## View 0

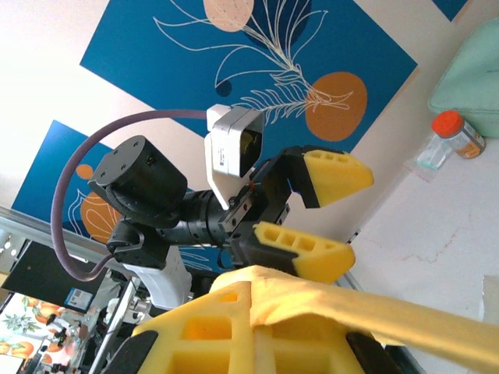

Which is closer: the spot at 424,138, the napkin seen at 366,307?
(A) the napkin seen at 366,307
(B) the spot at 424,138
(A)
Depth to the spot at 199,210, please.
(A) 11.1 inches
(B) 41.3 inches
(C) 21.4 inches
(A)
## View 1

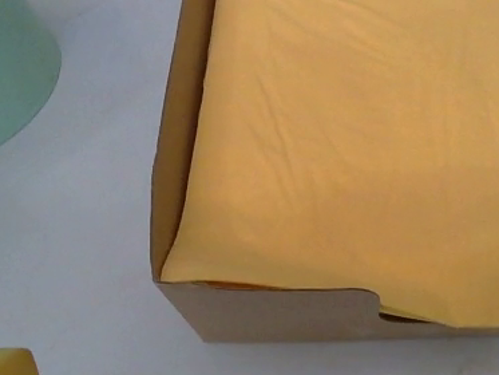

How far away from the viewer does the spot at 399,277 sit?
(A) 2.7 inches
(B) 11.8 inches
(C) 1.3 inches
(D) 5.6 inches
(D)
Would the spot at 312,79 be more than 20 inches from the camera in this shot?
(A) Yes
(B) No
(B)
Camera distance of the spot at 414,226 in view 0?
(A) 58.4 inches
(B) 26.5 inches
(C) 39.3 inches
(B)
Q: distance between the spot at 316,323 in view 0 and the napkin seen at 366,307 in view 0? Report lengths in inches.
0.5 inches
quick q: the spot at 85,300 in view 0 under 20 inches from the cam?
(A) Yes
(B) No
(B)
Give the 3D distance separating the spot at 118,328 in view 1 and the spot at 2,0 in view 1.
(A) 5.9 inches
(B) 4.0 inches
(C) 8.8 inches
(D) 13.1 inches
(A)
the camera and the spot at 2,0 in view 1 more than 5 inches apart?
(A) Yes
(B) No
(A)
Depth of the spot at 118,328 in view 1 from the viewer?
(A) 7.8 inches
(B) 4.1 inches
(A)
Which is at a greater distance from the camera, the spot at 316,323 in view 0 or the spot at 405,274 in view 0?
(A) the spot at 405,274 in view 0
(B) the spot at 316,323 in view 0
(A)
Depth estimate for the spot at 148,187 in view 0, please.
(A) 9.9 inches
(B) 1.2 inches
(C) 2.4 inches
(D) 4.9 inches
(A)
